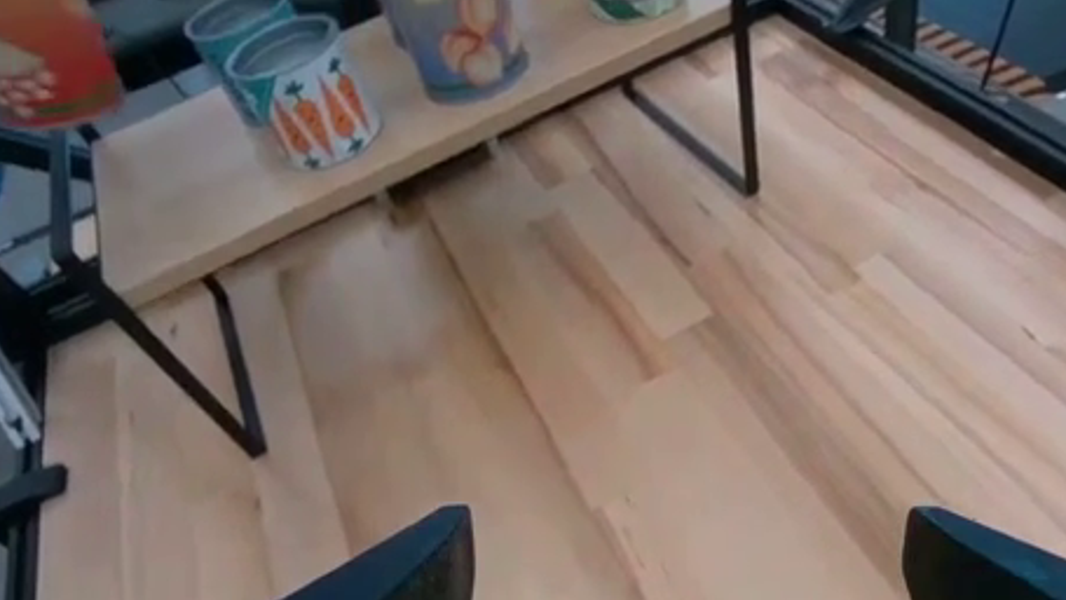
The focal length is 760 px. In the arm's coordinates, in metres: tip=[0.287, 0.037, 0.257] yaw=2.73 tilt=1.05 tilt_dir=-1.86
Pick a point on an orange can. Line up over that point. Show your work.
Orange can: at (22, 26)
Where the gripper would land: below the picture
Gap right in the picture ≈ -0.293 m
Gap up in the picture ≈ 0.290 m
Picture right, in the arm's axes = (cos(yaw), sin(yaw)) = (cos(2.73), sin(2.73)) = (-0.916, 0.400)
Picture up, in the arm's axes = (-sin(yaw), cos(yaw)) = (-0.400, -0.916)
Move = gap right * picture right + gap up * picture up = -0.293 * (-0.916, 0.400) + 0.290 * (-0.400, -0.916) = (0.152, -0.383) m
New position = tip + move = (0.287, 0.037) + (0.152, -0.383) = (0.439, -0.346) m
Distance to move = sqrt(0.152^2 + (-0.383)^2) = 0.412 m
Lined up to begin with (within 0.02 m)? 0.412 >= 0.02, so no
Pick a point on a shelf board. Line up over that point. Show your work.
Shelf board: at (205, 198)
Where the gripper would land: below the picture
Gap right in the picture ≈ -0.292 m
Gap up in the picture ≈ 0.316 m
Picture right, in the arm's axes = (cos(yaw), sin(yaw)) = (cos(2.73), sin(2.73)) = (-0.916, 0.400)
Picture up, in the arm's axes = (-sin(yaw), cos(yaw)) = (-0.400, -0.916)
Move = gap right * picture right + gap up * picture up = -0.292 * (-0.916, 0.400) + 0.316 * (-0.400, -0.916) = (0.141, -0.406) m
New position = tip + move = (0.287, 0.037) + (0.141, -0.406) = (0.428, -0.369) m
Distance to move = sqrt(0.141^2 + (-0.406)^2) = 0.430 m
Lined up to begin with (within 0.02 m)? 0.430 >= 0.02, so no
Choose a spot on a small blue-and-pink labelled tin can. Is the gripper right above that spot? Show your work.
Small blue-and-pink labelled tin can: at (289, 69)
Where the gripper would land: below the picture
Gap right in the picture ≈ -0.211 m
Gap up in the picture ≈ 0.333 m
Picture right, in the arm's axes = (cos(yaw), sin(yaw)) = (cos(2.73), sin(2.73)) = (-0.916, 0.400)
Picture up, in the arm's axes = (-sin(yaw), cos(yaw)) = (-0.400, -0.916)
Move = gap right * picture right + gap up * picture up = -0.211 * (-0.916, 0.400) + 0.333 * (-0.400, -0.916) = (0.060, -0.389) m
New position = tip + move = (0.287, 0.037) + (0.060, -0.389) = (0.347, -0.352) m
Distance to move = sqrt(0.060^2 + (-0.389)^2) = 0.394 m
Lined up (within 0.02 m)? 0.394 >= 0.02, so no
